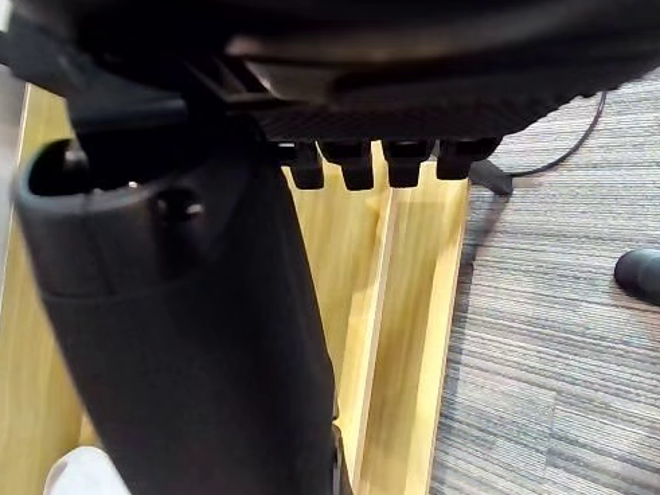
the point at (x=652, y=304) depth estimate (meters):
0.461
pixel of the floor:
(x=567, y=326)
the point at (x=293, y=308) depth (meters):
0.057
